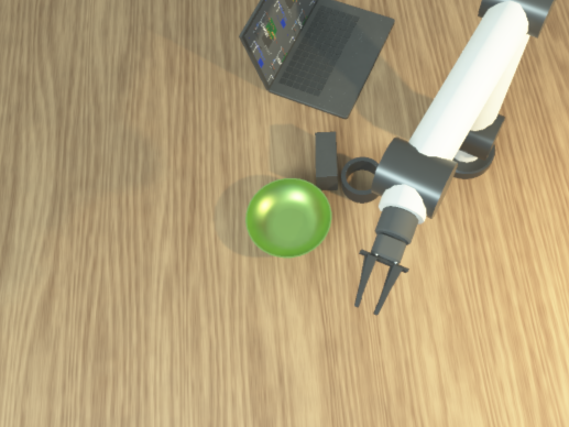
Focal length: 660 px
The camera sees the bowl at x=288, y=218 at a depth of 1.5 meters.
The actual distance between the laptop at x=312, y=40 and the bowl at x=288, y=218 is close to 0.5 meters.
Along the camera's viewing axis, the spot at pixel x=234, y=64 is 1.7 meters out.
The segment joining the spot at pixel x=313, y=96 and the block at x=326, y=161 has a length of 0.2 meters.
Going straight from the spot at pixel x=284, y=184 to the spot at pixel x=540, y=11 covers 0.7 meters.
